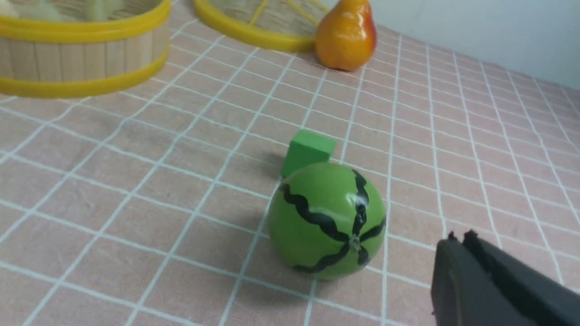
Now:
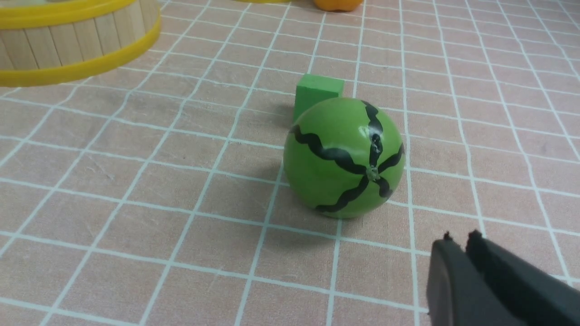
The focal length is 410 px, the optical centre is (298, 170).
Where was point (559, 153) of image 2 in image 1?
[530, 239]
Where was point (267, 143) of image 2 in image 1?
[253, 190]
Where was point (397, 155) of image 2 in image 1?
[379, 227]
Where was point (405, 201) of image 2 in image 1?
[380, 267]
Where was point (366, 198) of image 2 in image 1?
[344, 265]
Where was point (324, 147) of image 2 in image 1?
[310, 210]
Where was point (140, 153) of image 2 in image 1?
[125, 184]
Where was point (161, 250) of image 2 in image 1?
[131, 292]
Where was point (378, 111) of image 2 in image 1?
[366, 182]
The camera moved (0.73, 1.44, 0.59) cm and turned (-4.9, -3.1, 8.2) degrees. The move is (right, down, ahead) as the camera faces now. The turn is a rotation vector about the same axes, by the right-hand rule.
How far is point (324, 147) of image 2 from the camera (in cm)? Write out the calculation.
Match in image 1: (310, 210)
Lens distortion: small
Corrected for the turn = (310, 210) rotated by (4.9, 3.1, -8.2) degrees = (335, 171)
Disparity in y = 171 - 147 = 24 px
Pixels from centre = 171 - 170 = 1 px
Depth = (focal length * move down - pixels from centre * move ahead) / disparity = (410 * 1.44 - 1 * 0.59) / 24 = (590.4 - 0.59) / 24 = 589.81 / 24 = 24.6 cm
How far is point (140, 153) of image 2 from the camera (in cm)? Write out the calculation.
Match in image 1: (125, 184)
Lens distortion: small
Corrected for the turn = (125, 184) rotated by (4.9, 3.1, -8.2) degrees = (152, 172)
Disparity in y = 172 - 153 = 19 px
Pixels from centre = 172 - 170 = 2 px
Depth = (focal length * move down - pixels from centre * move ahead) / disparity = (410 * 1.44 - 2 * 0.59) / 19 = (590.4 - 1.18) / 19 = 589.22 / 19 = 31.0 cm
